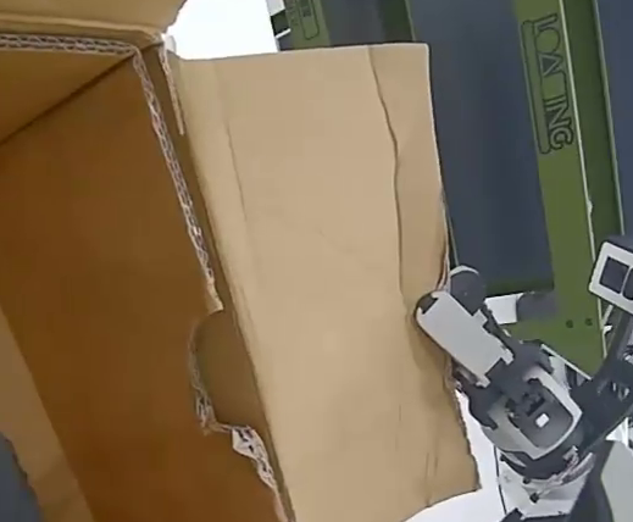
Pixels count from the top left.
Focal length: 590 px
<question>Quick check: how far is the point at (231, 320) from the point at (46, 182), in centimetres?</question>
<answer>distance from the point at (231, 320) to the point at (46, 182) is roughly 10.3 centimetres</answer>
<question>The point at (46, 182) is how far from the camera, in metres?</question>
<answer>Looking through the camera, the point at (46, 182) is about 0.256 metres away.</answer>
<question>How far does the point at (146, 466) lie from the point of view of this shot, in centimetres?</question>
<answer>Relative to the camera, the point at (146, 466) sits at a depth of 27.3 centimetres.</answer>
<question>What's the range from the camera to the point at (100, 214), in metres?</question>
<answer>The distance between the lens and the point at (100, 214) is 0.244 metres.</answer>
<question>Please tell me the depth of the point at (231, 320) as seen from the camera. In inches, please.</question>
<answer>Relative to the camera, the point at (231, 320) sits at a depth of 8.8 inches.</answer>
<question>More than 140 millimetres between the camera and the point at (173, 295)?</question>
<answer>yes</answer>
